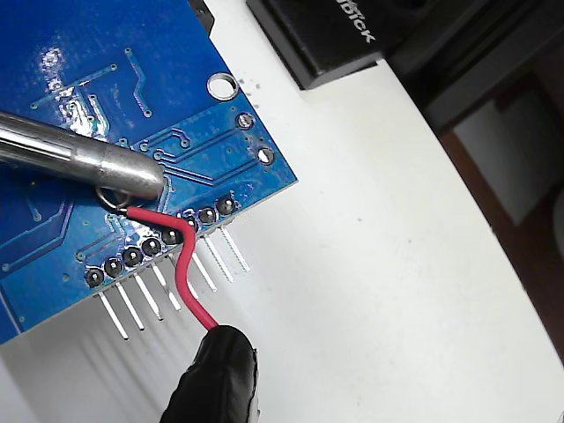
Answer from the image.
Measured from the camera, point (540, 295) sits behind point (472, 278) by 27.4 centimeters.
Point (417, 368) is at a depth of 23.5 centimeters.
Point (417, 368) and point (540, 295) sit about 33.5 centimeters from each other.
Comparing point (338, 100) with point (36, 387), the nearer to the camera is point (36, 387).
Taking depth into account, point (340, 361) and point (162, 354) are 6.8 centimeters apart.
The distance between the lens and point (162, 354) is 21.1 centimeters.
